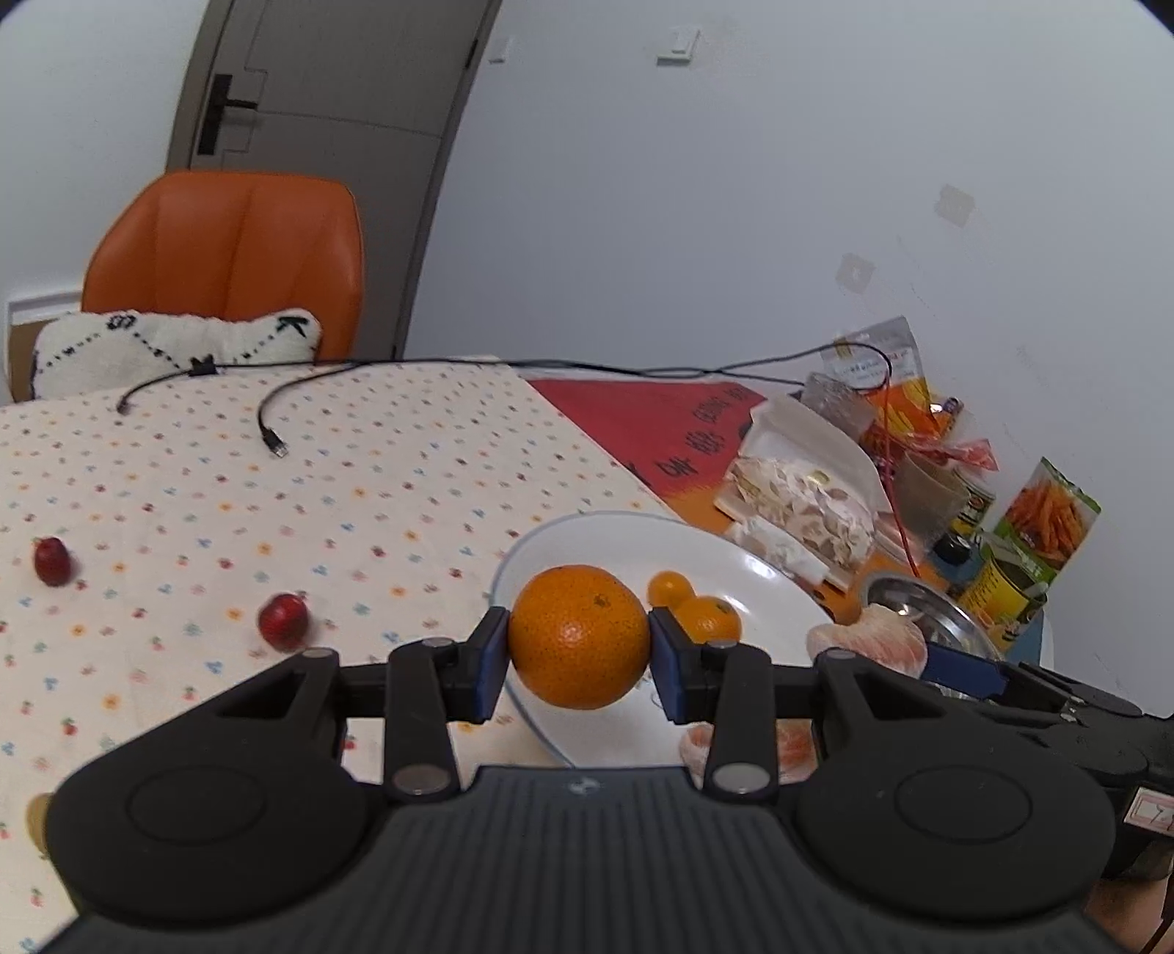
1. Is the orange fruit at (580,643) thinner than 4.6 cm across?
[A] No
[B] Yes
[B] Yes
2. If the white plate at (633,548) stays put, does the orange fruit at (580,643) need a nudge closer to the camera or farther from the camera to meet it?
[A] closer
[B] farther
[B] farther
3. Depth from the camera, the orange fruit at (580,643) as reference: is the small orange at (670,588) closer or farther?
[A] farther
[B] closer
[A] farther
